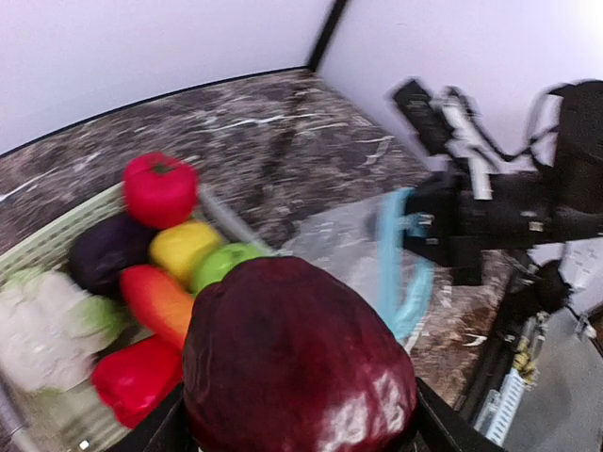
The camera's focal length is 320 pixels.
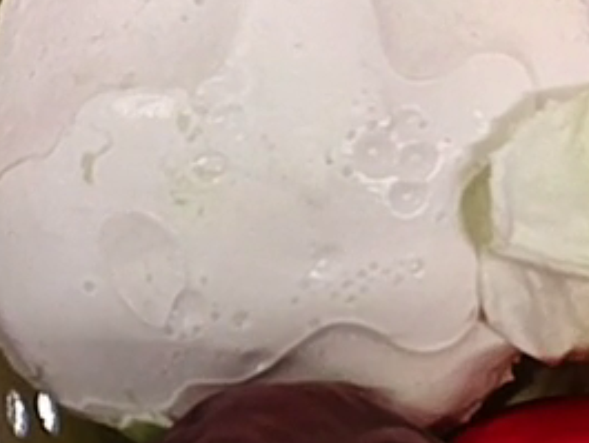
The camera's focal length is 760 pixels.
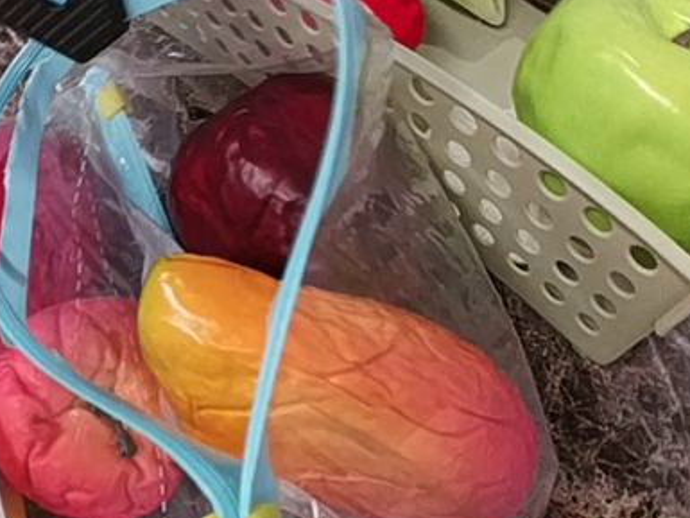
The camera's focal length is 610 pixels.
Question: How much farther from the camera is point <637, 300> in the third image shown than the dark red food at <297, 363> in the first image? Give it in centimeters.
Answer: 9.0 cm

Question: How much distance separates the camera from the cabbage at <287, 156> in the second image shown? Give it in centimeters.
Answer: 9.9 cm

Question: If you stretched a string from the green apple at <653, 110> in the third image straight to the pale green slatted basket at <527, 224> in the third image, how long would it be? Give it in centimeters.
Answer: 5.7 cm

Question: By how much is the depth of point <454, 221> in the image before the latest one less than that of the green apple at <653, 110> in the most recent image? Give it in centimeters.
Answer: 2.5 cm

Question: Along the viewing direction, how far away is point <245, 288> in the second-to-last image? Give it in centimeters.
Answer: 10.3 cm

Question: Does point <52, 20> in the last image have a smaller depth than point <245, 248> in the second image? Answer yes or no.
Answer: no

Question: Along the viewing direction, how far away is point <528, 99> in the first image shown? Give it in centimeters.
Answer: 51.5 cm

